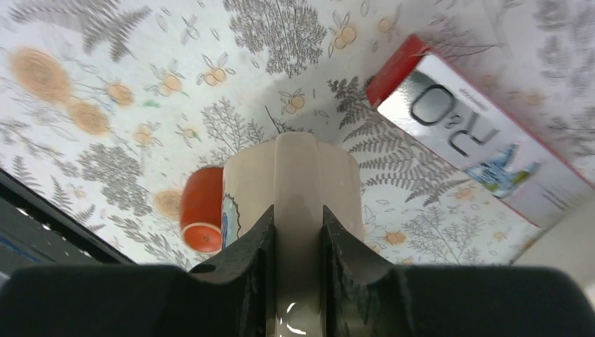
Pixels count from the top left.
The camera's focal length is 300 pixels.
[request] What distance is there between the spot at pixel (175, 143) and the spot at pixel (184, 122)? Measure in m.
[reply] 0.024
[request] Distance of the spot at pixel (382, 142) from the lens? Measure in m.
[reply] 0.253
[request] How far does the spot at pixel (382, 142) sit from the spot at pixel (192, 239)? Measure in m.
[reply] 0.175
[request] depth of the spot at pixel (184, 122)
Measure in m.
[reply] 0.245
[request] Now determine: the spot at pixel (175, 143) or the spot at pixel (145, 234), which is farther from the camera?
[reply] spot at pixel (145, 234)
[request] Which is closer to the camera if you compare the spot at pixel (104, 266) and the spot at pixel (195, 101)?
[reply] spot at pixel (104, 266)
[request] Depth reading at the spot at pixel (192, 239)? Measure in m.
[reply] 0.246
